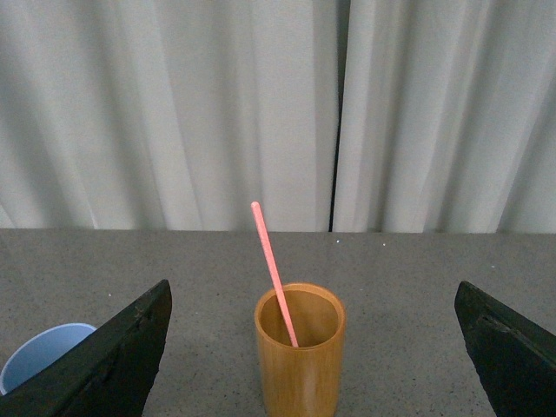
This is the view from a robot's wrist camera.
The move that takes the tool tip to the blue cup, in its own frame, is 23.1 centimeters to the left, 20.3 centimeters down and 13.5 centimeters forward.
